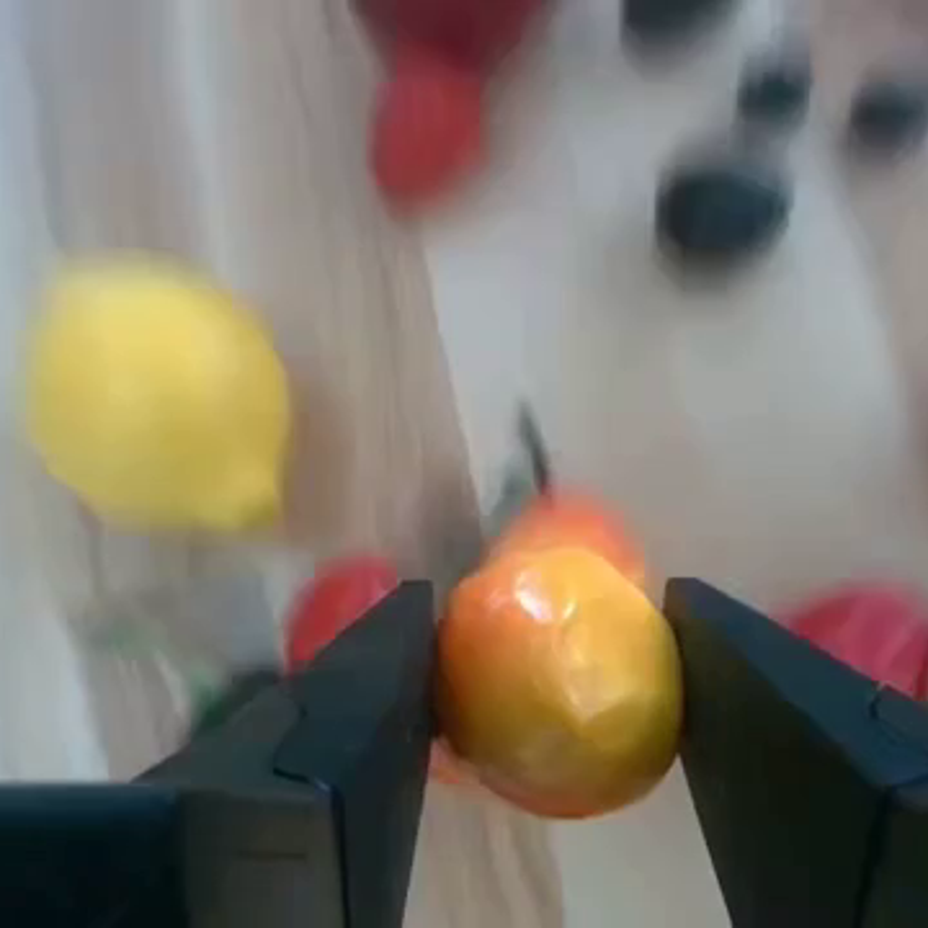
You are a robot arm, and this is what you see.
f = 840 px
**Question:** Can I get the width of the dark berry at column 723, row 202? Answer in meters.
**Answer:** Around 0.025 m, I'd say.

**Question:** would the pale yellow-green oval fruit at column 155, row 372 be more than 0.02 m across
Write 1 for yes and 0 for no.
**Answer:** 1

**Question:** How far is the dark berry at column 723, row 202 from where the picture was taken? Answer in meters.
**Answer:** 0.161 m from the camera.

